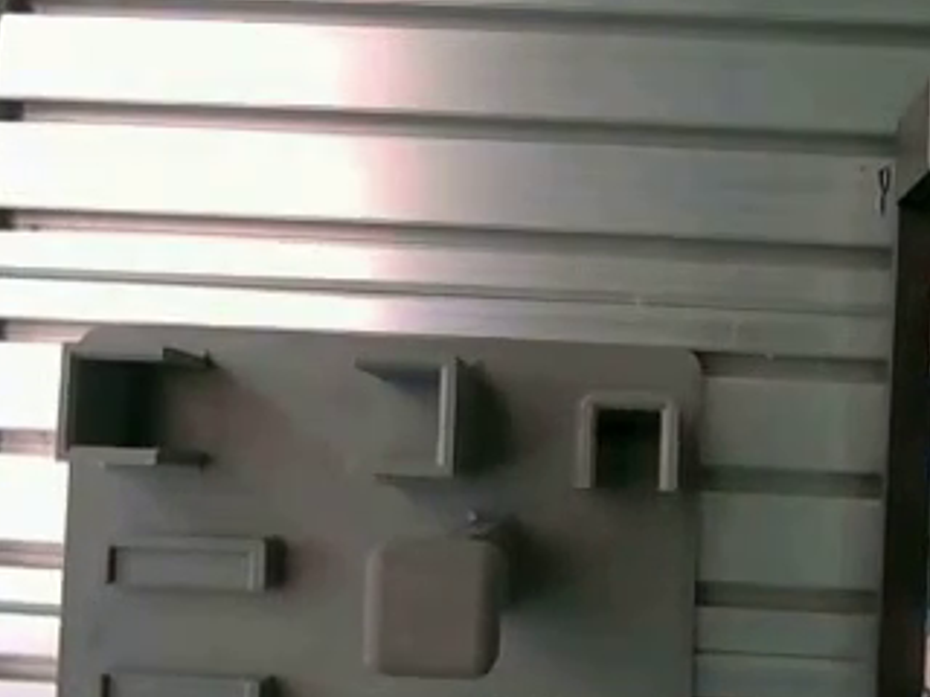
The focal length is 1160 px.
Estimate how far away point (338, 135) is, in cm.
41.2
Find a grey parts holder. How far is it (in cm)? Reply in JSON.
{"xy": [379, 657], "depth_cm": 25.5}
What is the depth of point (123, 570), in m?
0.391
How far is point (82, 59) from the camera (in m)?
0.416
